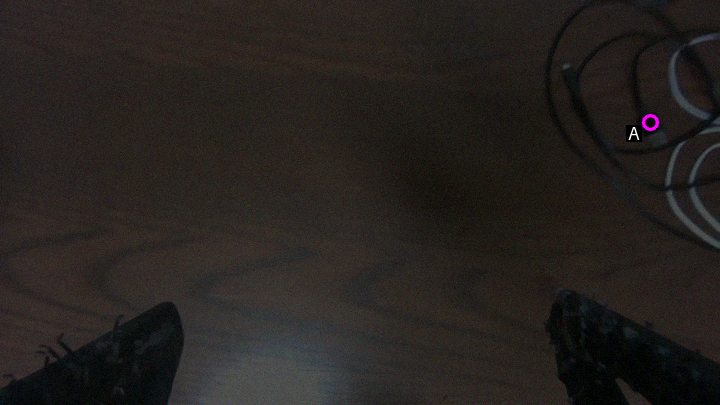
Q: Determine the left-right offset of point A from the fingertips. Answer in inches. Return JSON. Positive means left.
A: {"left_in": -11.4}
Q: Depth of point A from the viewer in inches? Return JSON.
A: {"result_in": 14.1}
